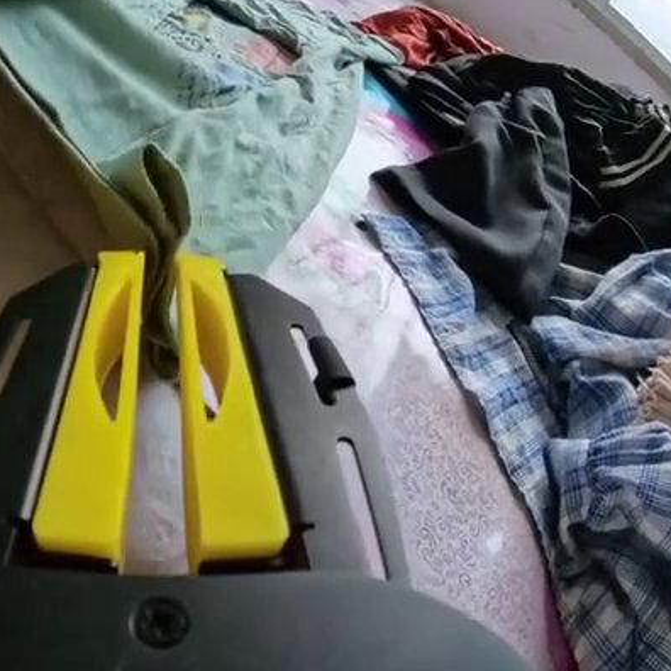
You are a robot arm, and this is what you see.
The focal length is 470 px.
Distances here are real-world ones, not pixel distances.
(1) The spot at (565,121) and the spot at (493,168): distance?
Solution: 48.1 cm
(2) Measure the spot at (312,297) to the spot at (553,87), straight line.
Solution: 93.4 cm
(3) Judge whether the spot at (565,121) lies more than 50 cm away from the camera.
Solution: Yes
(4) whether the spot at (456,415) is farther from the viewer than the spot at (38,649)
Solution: Yes
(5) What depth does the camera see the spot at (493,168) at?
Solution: 66.7 cm
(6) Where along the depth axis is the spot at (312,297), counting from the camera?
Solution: 38.2 cm
